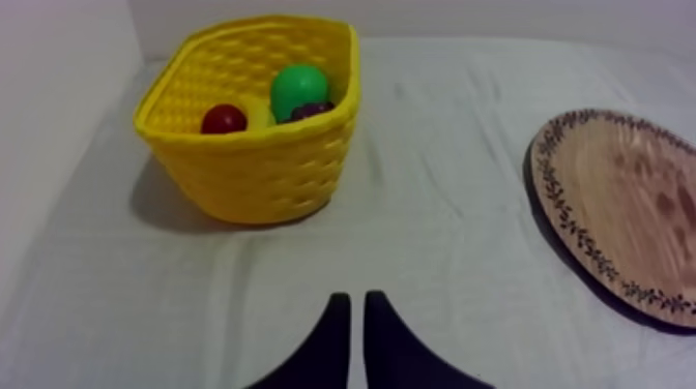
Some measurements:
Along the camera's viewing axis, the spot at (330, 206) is 36.4 centimetres out.
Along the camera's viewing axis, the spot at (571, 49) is 57.9 centimetres out.
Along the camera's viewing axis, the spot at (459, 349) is 25.8 centimetres out.
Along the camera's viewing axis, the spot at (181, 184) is 31.5 centimetres out.
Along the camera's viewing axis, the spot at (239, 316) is 28.8 centimetres out.
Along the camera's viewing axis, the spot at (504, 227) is 32.8 centimetres out.
